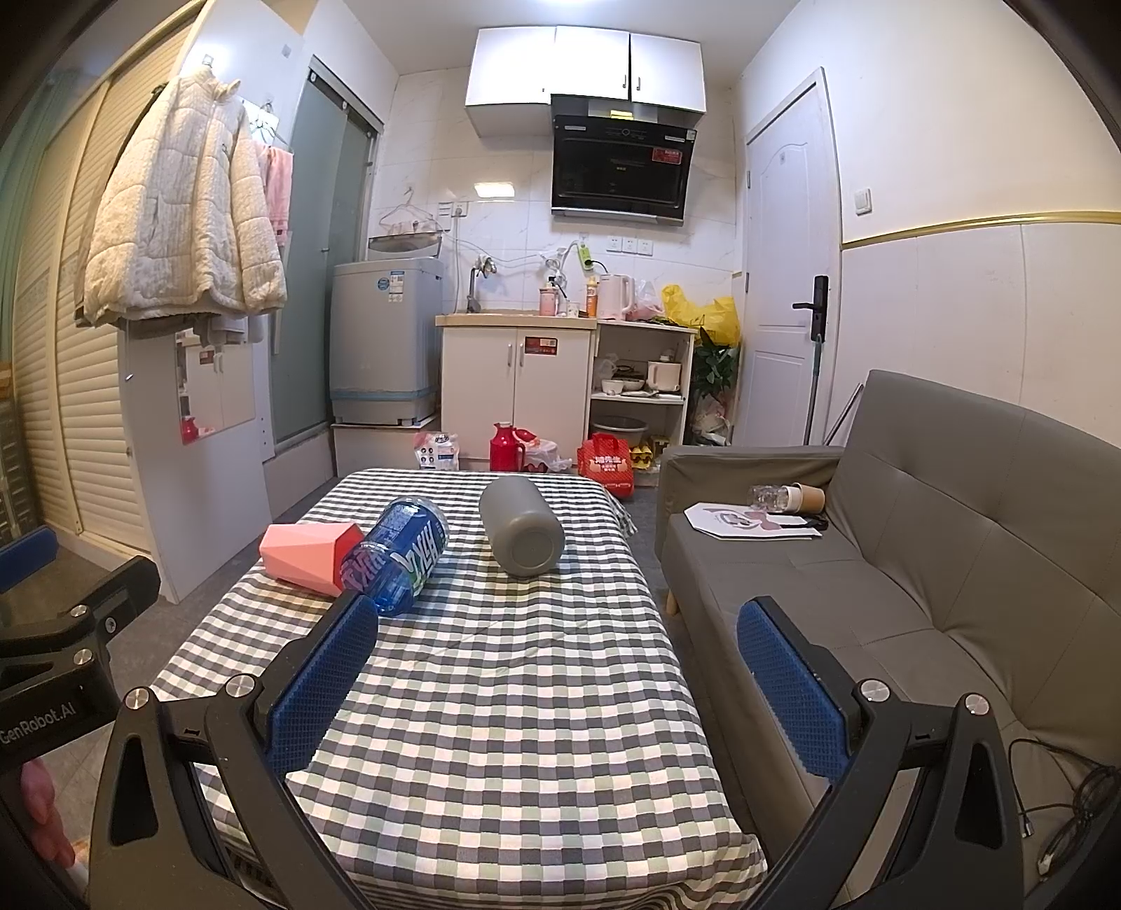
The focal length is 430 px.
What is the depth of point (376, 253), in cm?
210.7
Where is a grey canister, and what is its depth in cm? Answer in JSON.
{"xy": [522, 528], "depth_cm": 38.9}
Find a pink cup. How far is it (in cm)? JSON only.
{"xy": [307, 552], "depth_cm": 32.3}
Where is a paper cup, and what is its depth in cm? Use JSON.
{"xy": [805, 497], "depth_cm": 106.9}
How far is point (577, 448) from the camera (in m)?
2.098
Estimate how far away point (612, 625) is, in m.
0.340
